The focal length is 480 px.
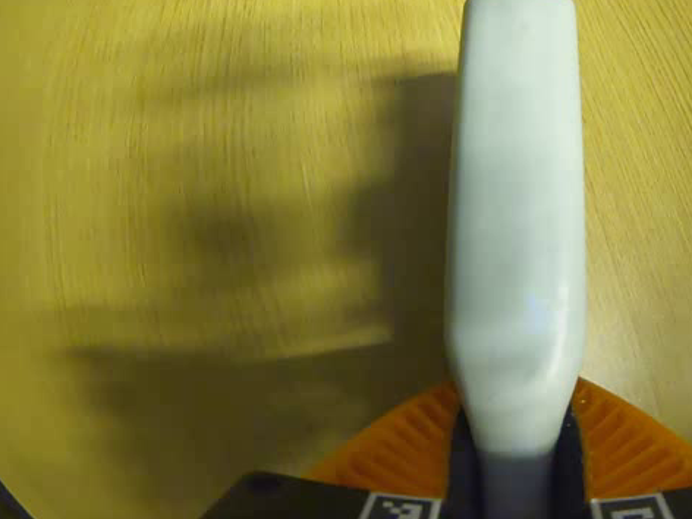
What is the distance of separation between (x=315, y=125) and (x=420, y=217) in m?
0.066

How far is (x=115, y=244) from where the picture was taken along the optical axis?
0.213m

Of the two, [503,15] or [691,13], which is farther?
[691,13]

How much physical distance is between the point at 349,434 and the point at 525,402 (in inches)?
4.46

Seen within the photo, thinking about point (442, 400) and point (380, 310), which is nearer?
point (442, 400)

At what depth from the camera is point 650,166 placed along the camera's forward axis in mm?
178

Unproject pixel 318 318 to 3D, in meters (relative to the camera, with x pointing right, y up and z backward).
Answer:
(-0.012, -0.028, -0.197)

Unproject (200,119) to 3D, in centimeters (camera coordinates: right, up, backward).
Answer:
(-7.4, 7.0, -21.0)

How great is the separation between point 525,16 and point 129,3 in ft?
0.792

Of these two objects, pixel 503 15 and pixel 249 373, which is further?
pixel 249 373

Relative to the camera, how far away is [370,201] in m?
0.196

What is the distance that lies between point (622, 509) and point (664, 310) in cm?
14.5

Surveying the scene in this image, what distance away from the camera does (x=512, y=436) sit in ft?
0.332

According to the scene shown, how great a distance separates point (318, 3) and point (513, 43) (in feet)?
0.477

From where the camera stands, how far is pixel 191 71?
8.39 inches

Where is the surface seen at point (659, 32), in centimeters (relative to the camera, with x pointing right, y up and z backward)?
(16.1, 13.6, -17.9)

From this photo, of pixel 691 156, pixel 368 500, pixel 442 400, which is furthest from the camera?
pixel 691 156

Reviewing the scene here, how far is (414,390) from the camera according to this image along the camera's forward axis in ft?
0.620

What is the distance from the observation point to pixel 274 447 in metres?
0.198

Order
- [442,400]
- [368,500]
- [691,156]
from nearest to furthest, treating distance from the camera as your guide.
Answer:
1. [368,500]
2. [442,400]
3. [691,156]

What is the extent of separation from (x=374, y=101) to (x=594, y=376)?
0.558ft

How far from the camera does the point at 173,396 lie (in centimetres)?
20.6

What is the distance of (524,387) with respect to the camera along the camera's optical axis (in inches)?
3.82
